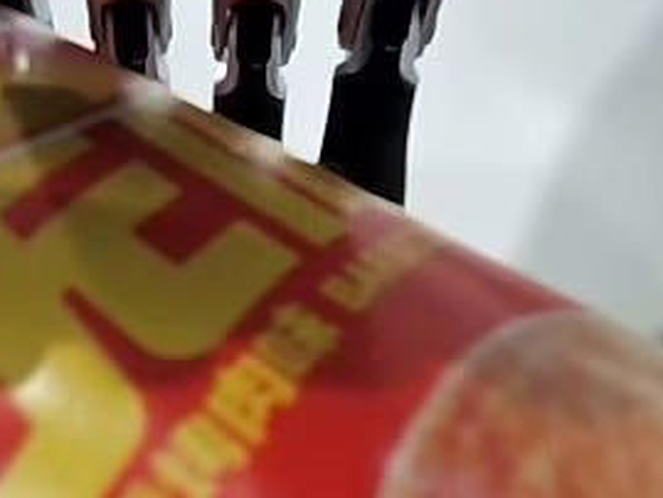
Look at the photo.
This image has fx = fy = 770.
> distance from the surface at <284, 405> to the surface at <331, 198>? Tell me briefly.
Straight line: 0.026 meters.
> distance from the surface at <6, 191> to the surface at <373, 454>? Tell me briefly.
Straight line: 0.045 meters.
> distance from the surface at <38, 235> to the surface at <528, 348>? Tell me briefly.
Straight line: 0.047 meters.
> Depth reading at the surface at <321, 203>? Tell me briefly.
Roughly 0.082 meters.
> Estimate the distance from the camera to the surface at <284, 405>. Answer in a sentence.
Its depth is about 0.066 meters.
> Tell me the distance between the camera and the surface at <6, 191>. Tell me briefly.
0.077 meters, roughly.
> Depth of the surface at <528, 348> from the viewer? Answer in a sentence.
It's 0.073 meters away.
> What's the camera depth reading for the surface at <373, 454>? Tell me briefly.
About 0.065 meters.
